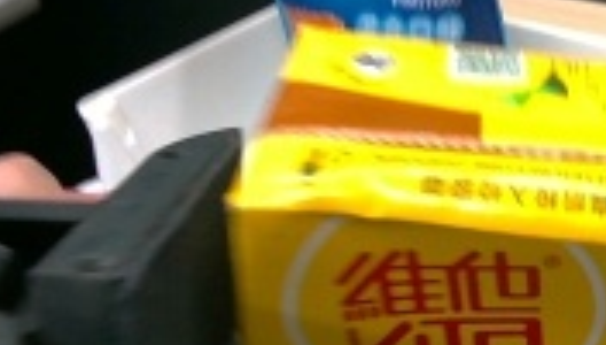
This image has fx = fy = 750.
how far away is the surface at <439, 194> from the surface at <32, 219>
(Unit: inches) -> 4.1 in
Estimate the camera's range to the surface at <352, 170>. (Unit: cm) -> It's about 7.7 cm away.
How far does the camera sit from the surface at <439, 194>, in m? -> Its depth is about 0.073 m.
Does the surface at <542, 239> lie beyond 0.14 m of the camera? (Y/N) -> N
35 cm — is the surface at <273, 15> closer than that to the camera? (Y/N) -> N
